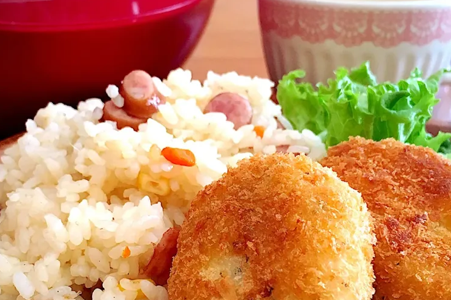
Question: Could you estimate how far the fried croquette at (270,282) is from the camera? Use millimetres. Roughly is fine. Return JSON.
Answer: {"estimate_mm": 279}

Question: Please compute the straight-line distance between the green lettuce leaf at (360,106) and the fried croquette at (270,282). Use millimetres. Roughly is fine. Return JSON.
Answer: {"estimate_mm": 125}

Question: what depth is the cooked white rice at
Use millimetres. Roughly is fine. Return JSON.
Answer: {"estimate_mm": 343}

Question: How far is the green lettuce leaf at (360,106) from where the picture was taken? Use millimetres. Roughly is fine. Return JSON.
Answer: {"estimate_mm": 380}

